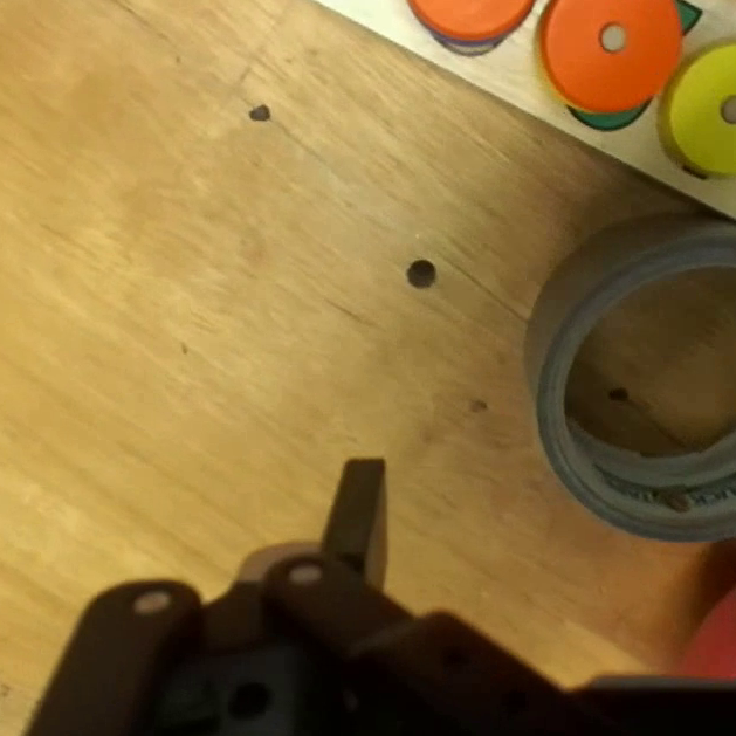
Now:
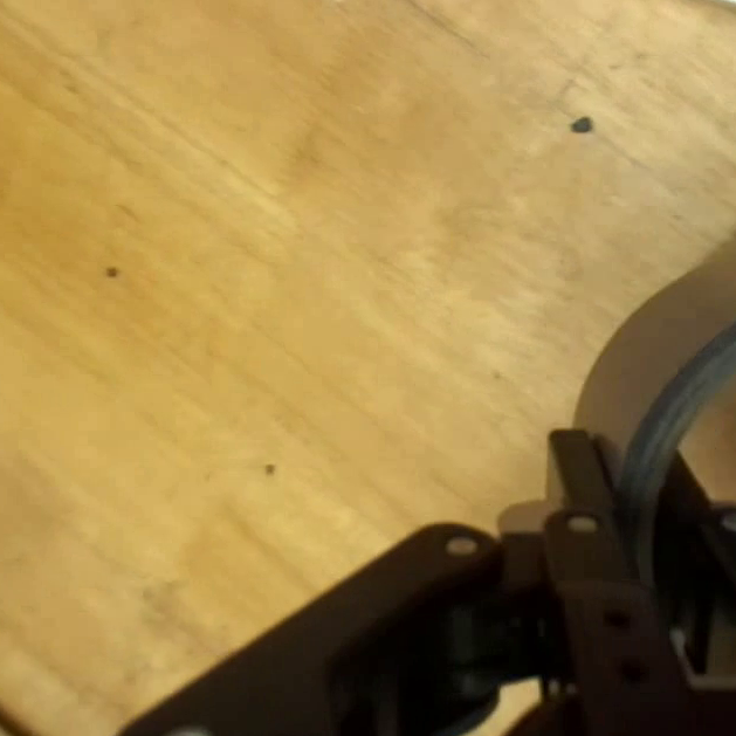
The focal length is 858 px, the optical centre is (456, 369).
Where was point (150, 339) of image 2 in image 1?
out of view
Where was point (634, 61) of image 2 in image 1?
[306, 56]
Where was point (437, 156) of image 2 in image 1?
[113, 132]
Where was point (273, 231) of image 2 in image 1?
out of view
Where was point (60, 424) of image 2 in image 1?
out of view
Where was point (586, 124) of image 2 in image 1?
[264, 112]
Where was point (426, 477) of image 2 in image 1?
[117, 448]
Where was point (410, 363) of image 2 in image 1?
[95, 337]
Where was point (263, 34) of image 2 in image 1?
out of view
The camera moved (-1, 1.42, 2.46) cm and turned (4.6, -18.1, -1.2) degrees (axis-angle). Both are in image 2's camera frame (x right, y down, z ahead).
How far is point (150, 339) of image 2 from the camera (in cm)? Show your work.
Match in image 1: out of view, so can't triangulate
Depth ≈ 31.9 cm
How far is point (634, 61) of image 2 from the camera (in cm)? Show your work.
Match in image 1: (306, 56)
Lens distortion: small
With the camera's turn undone = (306, 56) rotated by (-4.6, 18.1, 1.2) degrees = (586, 133)
Shift in y = 133 - 61 = 72 px
Pixels from centre = 133 - 369 = -236 px
Depth = (focal length × move down - pixels from centre × move ahead) / shift = (858 × 1.42 - (-236) × 2.46) / 72 = (1218.36 - (-580.56)) / 72 = 1798.92 / 72 = 25.0 cm
